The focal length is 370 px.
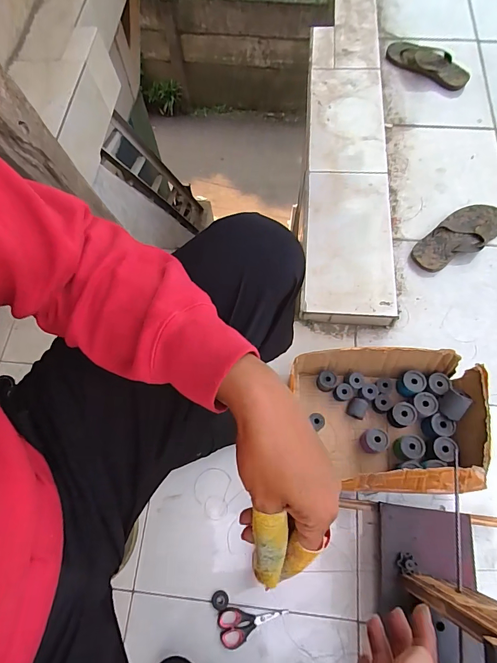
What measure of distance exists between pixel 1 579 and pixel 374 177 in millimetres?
1017

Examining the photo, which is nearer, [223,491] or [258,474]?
[258,474]

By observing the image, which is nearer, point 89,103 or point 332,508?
point 332,508

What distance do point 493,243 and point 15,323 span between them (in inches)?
47.13

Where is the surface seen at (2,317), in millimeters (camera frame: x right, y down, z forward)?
(-603, -33, 912)

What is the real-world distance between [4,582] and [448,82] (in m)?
1.509

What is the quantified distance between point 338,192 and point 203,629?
96.7 centimetres

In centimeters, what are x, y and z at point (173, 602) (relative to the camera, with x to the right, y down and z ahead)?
(-13.4, 48.3, 66.6)

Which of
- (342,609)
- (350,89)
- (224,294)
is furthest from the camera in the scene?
(350,89)

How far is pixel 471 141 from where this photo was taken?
1066 mm

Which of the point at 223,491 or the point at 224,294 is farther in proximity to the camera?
the point at 223,491

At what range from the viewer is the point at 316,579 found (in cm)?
66.7

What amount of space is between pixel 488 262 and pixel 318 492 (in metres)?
0.869

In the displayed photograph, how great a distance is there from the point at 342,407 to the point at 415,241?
46.6 centimetres

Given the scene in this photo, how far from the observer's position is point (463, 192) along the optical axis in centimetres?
98.4

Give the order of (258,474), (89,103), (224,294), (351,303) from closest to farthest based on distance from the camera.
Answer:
(258,474), (224,294), (351,303), (89,103)

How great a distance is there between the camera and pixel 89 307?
0.326 metres

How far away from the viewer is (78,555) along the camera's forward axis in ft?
1.298

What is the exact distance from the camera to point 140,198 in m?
1.720

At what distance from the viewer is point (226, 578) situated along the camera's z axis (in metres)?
0.673

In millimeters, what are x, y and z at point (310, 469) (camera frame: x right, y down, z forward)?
(47, 106, 285)

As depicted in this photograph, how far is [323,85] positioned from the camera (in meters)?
1.098

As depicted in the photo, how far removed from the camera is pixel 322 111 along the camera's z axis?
1.047m
